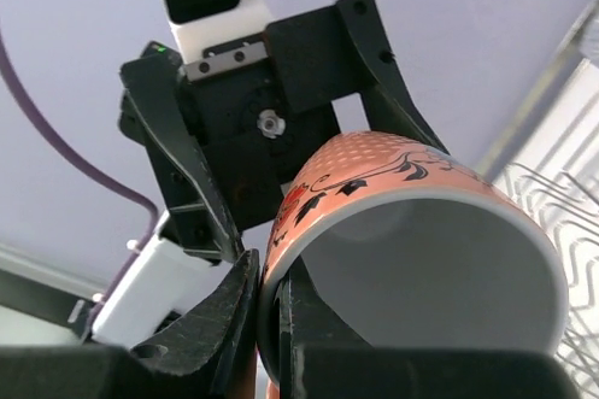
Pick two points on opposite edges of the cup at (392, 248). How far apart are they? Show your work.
Real size ≈ 6.8 cm
Edges: (265, 262), (543, 233)
Size in pixels = √((543 − 265)² + (262 − 233)²) = 280 px
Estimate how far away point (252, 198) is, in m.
0.255
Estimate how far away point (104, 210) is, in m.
0.771
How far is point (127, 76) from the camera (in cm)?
22.8
